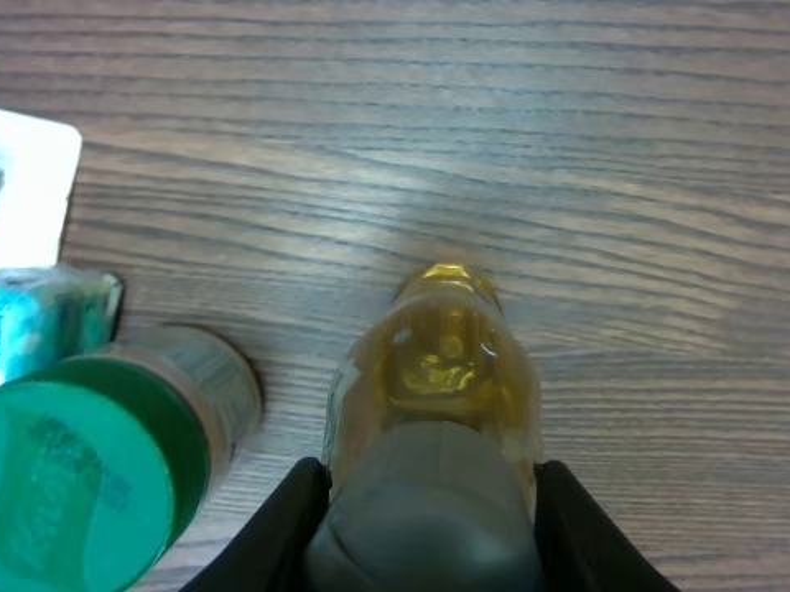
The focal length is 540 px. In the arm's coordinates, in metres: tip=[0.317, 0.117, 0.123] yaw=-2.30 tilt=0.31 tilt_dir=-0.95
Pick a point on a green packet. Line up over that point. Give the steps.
Green packet: at (33, 314)
Where the gripper would land: (446, 489)
Offset right in the picture ≈ -0.128 m
Offset up in the picture ≈ 0.017 m
Picture right, in the arm's axes = (cos(yaw), sin(yaw)) = (cos(-2.30), sin(-2.30)) = (-0.666, -0.746)
Picture up, in the arm's axes = (-sin(yaw), cos(yaw)) = (0.746, -0.666)
Move = offset right · picture right + offset up · picture up = -0.128 · (-0.666, -0.746) + 0.017 · (0.746, -0.666) = (0.098, 0.084) m
New position = tip + move = (0.317, 0.117) + (0.098, 0.084) = (0.415, 0.201) m
Distance to move = √(0.098² + 0.084²) = 0.129 m
Lined up before the move (within 0.02 m)? 0.129 ≥ 0.02, so no
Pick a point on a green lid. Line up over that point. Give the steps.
Green lid: at (66, 477)
Where the gripper would land: (446, 489)
Offset right in the picture ≈ -0.098 m
Offset up in the picture ≈ -0.021 m (as if seen from straight overhead; perspective puts the point's pixel above the landing spot)
Picture right, in the arm's axes = (cos(yaw), sin(yaw)) = (cos(-2.30), sin(-2.30)) = (-0.666, -0.746)
Picture up, in the arm's axes = (-sin(yaw), cos(yaw)) = (0.746, -0.666)
Move = offset right · picture right + offset up · picture up = -0.098 · (-0.666, -0.746) + (-0.021) · (0.746, -0.666) = (0.050, 0.087) m
New position = tip + move = (0.317, 0.117) + (0.050, 0.087) = (0.367, 0.204) m
Distance to move = √(0.050² + 0.087²) = 0.100 m
Lined up before the move (within 0.02 m)? 0.100 ≥ 0.02, so no
